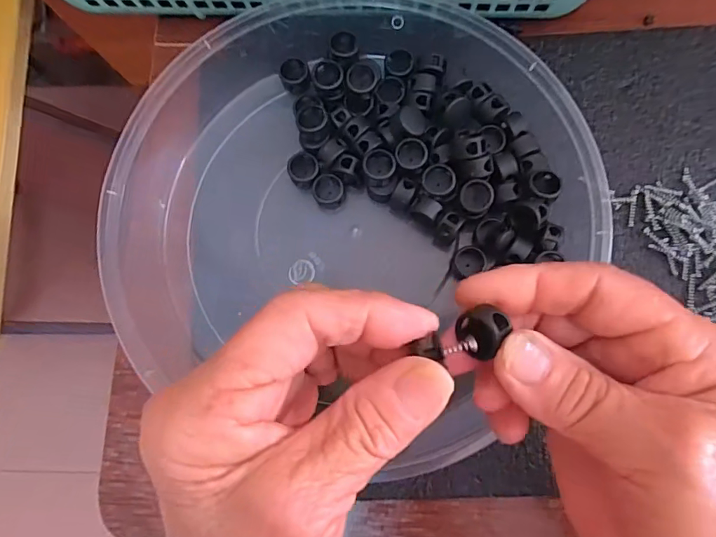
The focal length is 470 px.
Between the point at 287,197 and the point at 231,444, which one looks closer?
the point at 231,444

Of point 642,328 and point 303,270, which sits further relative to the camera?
point 303,270

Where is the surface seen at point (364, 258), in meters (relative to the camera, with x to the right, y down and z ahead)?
(0.004, -0.006, 0.254)

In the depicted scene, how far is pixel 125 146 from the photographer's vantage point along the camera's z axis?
0.231m

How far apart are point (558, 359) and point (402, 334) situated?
0.170ft

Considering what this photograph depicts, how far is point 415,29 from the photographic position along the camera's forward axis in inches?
10.90

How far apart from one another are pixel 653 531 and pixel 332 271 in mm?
173

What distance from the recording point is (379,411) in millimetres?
136

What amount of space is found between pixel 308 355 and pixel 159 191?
0.164 meters

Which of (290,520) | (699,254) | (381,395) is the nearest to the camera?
(290,520)

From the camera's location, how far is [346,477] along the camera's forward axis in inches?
5.00

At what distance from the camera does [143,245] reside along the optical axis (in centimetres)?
24.6

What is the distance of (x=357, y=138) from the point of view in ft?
0.809

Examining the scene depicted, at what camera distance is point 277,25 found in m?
0.287

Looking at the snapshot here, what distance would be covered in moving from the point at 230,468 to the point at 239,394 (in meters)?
0.019

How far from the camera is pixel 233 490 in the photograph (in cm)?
11.9

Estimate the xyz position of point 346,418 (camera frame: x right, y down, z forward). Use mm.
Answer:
(-3, 43, 135)

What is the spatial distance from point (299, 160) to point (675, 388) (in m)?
0.200

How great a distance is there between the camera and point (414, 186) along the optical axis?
23.8cm

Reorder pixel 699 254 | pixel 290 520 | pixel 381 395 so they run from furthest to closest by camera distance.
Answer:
1. pixel 699 254
2. pixel 381 395
3. pixel 290 520

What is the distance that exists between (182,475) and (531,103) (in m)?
0.231

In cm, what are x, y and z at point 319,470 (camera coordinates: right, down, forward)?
(-1.0, 5.3, 12.4)

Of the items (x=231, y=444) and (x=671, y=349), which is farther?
(x=671, y=349)
